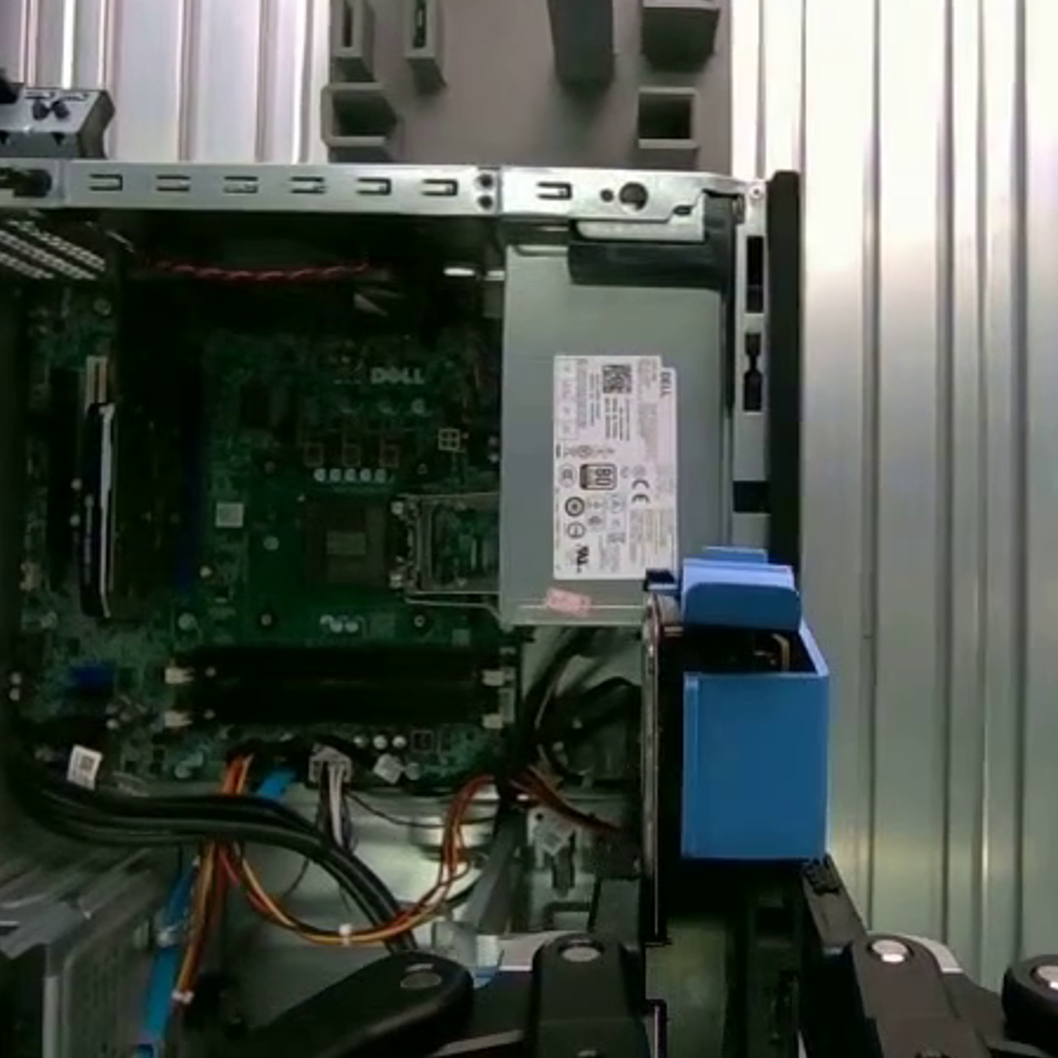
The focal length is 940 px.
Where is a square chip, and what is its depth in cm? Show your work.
Pixel: (347, 543)
Endpoints: (348, 500), (348, 585)
Size in the image = 585 - 500 = 85 px
True size ≈ 4.2 cm
Depth = focal length * true size / size in the image = 940 * 4.2 / 85 = 46.4 cm
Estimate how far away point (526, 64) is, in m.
0.48
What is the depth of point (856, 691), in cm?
48.2
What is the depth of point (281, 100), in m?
0.48
